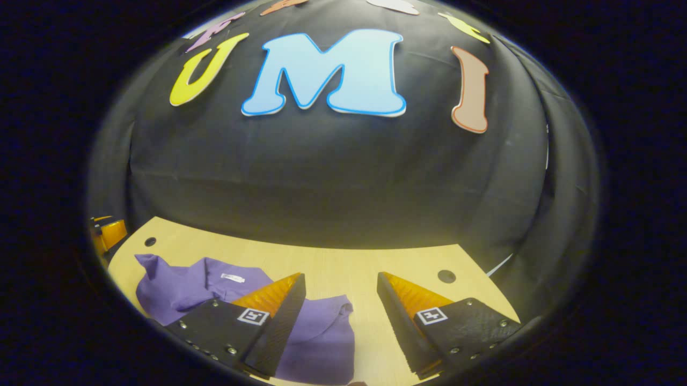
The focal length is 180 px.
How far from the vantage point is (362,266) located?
1.198ft

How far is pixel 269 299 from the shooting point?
0.09 m

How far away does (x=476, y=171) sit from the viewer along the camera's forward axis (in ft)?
1.17

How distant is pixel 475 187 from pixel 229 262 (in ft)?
2.17

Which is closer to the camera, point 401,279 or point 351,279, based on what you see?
point 401,279

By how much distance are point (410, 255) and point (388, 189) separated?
0.692 ft

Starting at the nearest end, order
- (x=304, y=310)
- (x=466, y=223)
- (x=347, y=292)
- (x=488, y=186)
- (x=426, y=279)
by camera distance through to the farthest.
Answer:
(x=304, y=310) → (x=347, y=292) → (x=426, y=279) → (x=488, y=186) → (x=466, y=223)

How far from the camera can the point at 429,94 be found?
0.909 feet

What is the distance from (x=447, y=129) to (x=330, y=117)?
0.26 m

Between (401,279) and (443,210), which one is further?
(443,210)

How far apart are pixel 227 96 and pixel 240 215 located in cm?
35.4

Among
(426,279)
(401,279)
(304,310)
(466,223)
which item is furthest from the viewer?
(466,223)

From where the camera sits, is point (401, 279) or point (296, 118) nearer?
point (401, 279)

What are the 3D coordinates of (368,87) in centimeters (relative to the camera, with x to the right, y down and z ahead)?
(4.7, -24.4, 27.0)

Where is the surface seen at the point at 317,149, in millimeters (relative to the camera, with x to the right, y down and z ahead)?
(-54, -108, 330)

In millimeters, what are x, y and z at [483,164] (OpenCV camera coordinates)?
(379, -101, 349)

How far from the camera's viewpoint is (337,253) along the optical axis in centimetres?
40.3

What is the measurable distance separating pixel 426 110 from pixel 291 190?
0.35 metres

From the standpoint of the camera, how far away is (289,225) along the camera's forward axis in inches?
15.64

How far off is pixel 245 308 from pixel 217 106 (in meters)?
0.48

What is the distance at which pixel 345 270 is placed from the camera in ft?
1.15

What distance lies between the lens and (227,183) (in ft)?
1.17

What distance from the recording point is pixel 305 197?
1.213 ft
